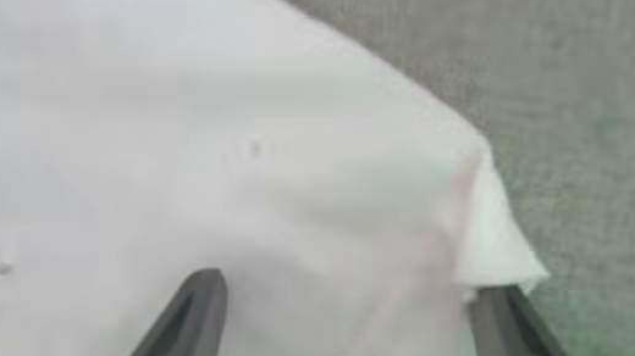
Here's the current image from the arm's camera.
### What's the depth to the point at column 606, row 177? I need it in cm. No need to be exact.
Roughly 11 cm

### Along the viewing direction, how far away is the point at column 376, row 240? I need it in cm. No need to be exact.
Roughly 10 cm

### At what distance from the camera does the point at column 396, row 46 appear? I need it in cm. No need to be exact.
Roughly 12 cm

### I want to know how far the point at column 45, row 310 is from the camera. I need it in cm. No need to be exact.
Roughly 10 cm

### what depth is the point at column 119, row 1 at
I need it in cm. No need to be exact.
Roughly 11 cm

### distance from camera to the point at column 602, row 154? I need it in cm. No need to be exact.
Roughly 11 cm

### How far away from the viewer does the point at column 110, row 123 sit? I need it in cm. No need to be exact.
Roughly 11 cm

